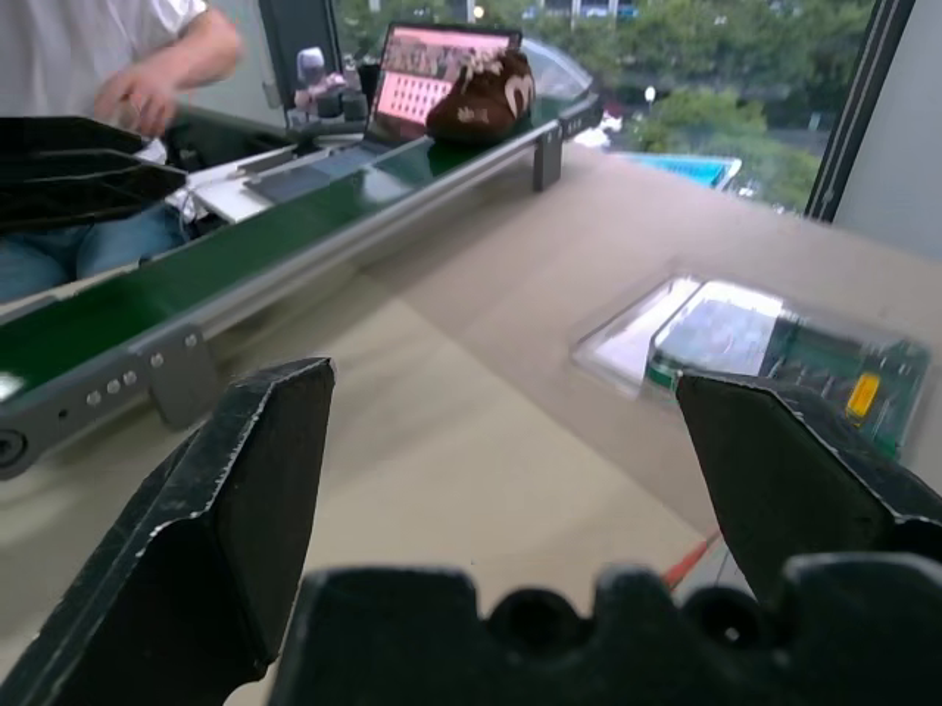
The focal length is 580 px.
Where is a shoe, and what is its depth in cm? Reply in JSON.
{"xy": [492, 96], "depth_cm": 57.0}
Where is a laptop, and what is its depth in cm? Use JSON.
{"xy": [423, 55], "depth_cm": 88.2}
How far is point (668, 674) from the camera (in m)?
0.043
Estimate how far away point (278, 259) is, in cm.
40.2
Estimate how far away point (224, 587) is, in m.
0.061
